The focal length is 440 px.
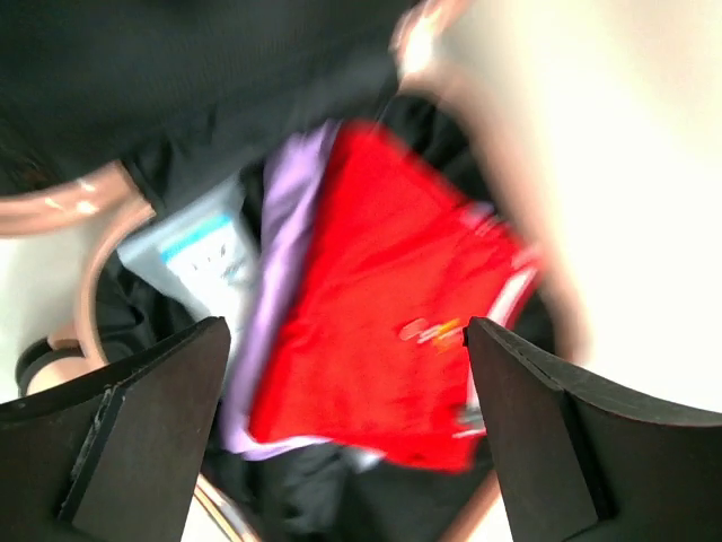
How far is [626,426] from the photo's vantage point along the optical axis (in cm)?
6.0

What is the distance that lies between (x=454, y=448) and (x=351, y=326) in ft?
0.61

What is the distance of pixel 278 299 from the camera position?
1.094 ft

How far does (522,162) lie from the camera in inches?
23.57

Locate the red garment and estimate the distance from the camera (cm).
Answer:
(395, 328), 39.4 cm

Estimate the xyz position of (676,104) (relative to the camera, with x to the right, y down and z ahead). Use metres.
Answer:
(0.316, -0.175, 0.442)

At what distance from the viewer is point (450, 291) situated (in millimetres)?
424

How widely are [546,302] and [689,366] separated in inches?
11.46

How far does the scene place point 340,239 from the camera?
34.3 centimetres

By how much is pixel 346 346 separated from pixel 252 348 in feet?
0.25

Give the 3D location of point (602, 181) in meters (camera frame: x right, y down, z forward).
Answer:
(0.295, -0.119, 0.541)

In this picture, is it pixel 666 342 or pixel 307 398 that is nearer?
pixel 307 398

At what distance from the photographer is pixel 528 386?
9.5 centimetres

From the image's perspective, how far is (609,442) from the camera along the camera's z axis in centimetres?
6.4

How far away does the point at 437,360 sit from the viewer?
0.42 meters

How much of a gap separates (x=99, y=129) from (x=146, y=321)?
0.14m

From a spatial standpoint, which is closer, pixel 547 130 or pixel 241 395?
pixel 241 395

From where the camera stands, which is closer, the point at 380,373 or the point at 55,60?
the point at 55,60
